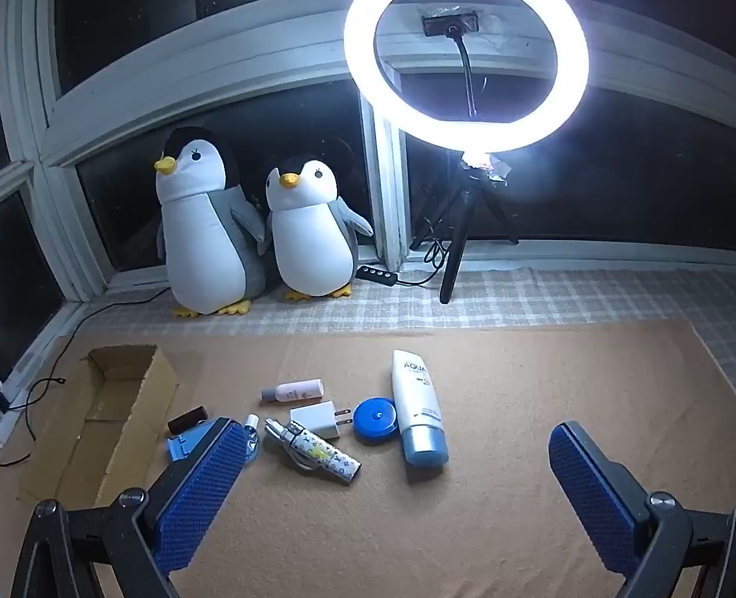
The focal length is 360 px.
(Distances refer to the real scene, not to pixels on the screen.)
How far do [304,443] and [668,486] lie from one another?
37.4 centimetres

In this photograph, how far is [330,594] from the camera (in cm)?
22.1

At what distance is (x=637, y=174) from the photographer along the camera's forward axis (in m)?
0.481

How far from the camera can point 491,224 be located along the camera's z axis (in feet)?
1.947

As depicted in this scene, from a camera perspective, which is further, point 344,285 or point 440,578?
point 344,285

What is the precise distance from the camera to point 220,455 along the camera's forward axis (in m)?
0.091

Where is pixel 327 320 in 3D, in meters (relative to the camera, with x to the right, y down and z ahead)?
(-0.058, 0.031, 0.514)

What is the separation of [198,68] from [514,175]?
0.520m

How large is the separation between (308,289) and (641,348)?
1.607 ft

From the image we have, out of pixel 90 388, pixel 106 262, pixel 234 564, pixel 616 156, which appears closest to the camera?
pixel 234 564

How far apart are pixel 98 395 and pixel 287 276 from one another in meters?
0.360

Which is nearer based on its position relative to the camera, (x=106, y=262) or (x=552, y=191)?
(x=552, y=191)

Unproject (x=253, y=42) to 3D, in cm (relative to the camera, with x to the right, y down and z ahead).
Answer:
(-16.2, -35.0, 38.4)

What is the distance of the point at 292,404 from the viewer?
0.396 metres

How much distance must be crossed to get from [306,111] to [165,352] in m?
0.431

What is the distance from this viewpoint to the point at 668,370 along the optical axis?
341 millimetres

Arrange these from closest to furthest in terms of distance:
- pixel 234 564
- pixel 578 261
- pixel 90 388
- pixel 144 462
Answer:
pixel 234 564, pixel 144 462, pixel 90 388, pixel 578 261

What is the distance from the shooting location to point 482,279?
1.805ft

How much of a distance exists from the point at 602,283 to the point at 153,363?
0.671 m

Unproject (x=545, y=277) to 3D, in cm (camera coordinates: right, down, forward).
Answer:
(28.6, -3.8, 53.7)

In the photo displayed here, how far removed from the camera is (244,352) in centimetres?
47.8

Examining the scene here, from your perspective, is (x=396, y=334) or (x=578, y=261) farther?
(x=578, y=261)

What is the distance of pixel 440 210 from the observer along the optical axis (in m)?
0.521
